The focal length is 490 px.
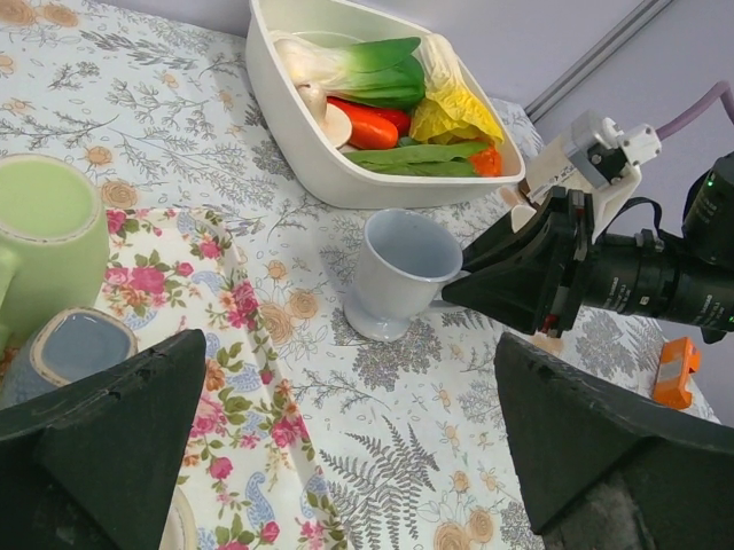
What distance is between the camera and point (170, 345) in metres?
0.12

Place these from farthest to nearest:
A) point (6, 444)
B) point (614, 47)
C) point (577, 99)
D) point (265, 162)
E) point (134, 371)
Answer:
point (577, 99) → point (614, 47) → point (265, 162) → point (134, 371) → point (6, 444)

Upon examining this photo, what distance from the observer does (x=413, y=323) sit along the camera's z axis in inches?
20.14

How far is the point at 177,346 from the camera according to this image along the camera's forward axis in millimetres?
126

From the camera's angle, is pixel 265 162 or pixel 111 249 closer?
pixel 111 249

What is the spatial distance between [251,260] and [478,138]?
0.36 meters

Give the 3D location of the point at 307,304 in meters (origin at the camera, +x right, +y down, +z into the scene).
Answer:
(-0.054, 0.026, 0.444)

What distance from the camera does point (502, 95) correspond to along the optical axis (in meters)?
0.97

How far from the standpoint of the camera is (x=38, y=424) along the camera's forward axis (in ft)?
0.25

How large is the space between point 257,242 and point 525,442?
14.21 inches

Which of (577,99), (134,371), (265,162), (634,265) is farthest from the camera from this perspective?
(577,99)

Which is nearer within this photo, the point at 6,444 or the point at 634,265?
the point at 6,444

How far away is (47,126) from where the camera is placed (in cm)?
38.3

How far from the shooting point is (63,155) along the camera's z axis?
0.38 m

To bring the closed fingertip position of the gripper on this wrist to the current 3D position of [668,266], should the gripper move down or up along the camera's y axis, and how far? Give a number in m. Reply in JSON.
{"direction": "up", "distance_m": 0.026}

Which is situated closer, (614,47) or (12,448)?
(12,448)

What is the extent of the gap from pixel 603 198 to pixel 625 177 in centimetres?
1.9

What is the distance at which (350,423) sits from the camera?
40.7 cm

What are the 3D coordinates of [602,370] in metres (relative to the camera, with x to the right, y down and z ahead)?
(0.322, 0.131, 0.678)

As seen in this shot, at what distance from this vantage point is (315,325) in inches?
17.21

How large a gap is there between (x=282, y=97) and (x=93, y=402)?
42.9cm

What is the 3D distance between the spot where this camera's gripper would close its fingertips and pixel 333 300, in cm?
31.5

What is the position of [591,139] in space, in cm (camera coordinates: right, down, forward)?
(13.9, -8.4, 30.8)

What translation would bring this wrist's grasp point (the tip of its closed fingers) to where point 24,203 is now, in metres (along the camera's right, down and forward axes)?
(-0.163, -0.056, 0.089)

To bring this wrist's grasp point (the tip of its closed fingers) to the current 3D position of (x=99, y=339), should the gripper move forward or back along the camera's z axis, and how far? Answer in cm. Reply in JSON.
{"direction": "forward", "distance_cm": 9.0}

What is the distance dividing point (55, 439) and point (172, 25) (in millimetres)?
566

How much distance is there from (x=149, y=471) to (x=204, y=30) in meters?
0.57
